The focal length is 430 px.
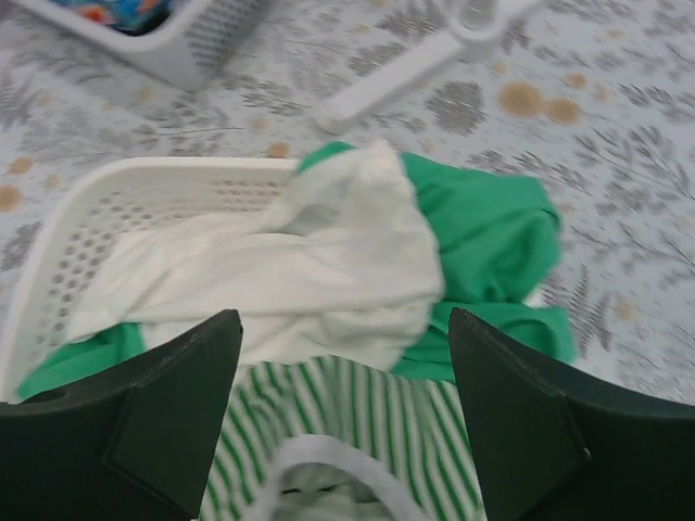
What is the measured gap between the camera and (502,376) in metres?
0.098

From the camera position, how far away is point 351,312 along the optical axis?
271mm

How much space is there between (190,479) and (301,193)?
0.781ft

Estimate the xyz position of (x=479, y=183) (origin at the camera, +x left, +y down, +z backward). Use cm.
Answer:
(-8.3, -5.1, -26.8)

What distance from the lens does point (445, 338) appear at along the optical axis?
272 millimetres

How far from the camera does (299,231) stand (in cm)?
33.8

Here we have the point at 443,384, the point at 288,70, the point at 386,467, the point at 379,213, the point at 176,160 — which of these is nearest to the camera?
the point at 386,467

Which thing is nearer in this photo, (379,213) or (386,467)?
(386,467)

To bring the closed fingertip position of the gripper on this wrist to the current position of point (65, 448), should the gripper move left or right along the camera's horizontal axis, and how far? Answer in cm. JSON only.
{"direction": "left", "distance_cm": 3.8}

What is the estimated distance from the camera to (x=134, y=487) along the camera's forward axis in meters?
0.076

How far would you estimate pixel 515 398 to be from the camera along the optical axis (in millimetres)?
90

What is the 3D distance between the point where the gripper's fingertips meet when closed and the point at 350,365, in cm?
11.2

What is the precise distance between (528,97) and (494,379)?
0.385 metres

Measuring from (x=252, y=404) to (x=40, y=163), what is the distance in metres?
0.384

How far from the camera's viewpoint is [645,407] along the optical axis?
0.217 ft

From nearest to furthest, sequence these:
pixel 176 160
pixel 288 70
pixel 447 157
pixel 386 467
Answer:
pixel 386 467, pixel 176 160, pixel 447 157, pixel 288 70

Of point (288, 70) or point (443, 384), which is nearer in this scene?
point (443, 384)

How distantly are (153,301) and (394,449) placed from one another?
21.0cm

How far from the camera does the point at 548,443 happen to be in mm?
76

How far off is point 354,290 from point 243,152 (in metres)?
0.221

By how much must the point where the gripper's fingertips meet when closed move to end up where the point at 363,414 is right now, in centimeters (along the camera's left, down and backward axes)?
(-1.0, 6.2, -8.3)

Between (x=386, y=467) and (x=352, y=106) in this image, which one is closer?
(x=386, y=467)

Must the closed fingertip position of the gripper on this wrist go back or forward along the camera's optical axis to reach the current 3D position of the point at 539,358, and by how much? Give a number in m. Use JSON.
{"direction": "back", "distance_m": 0.051}

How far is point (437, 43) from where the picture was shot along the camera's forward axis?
0.411 m

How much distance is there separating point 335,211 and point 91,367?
216 mm

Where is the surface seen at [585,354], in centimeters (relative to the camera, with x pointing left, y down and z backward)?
(-18.7, 7.0, -33.3)

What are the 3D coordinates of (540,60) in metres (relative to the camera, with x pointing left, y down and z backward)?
(-0.191, -0.204, -0.419)
